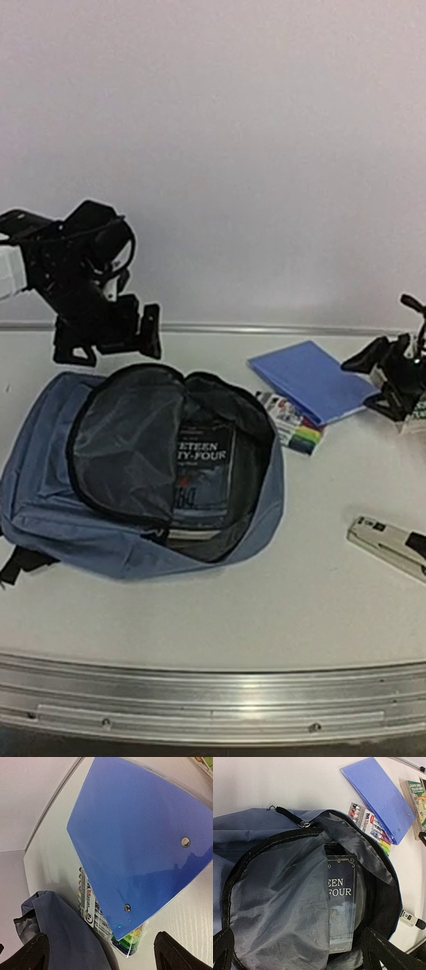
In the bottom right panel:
<question>How much left-right adjustment before the fingers are lined up with the dark-covered book @ (341,903)?
(A) right: 3.1 in
(B) left: 3.1 in</question>
<answer>A</answer>
<question>How far ahead along the tool axis is the dark-covered book @ (341,903) from the TCP?
(A) 6.1 in
(B) 13.5 in
(C) 9.0 in
(D) 4.1 in</question>
<answer>A</answer>
